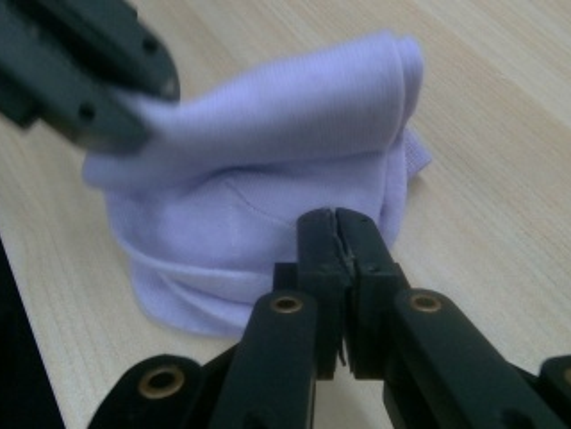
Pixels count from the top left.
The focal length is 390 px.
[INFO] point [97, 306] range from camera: 4.9 inches
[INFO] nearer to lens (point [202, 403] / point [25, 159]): Point [202, 403]
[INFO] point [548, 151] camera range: 5.3 inches
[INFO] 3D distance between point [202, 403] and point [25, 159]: 5.6 inches
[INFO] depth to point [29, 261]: 5.3 inches
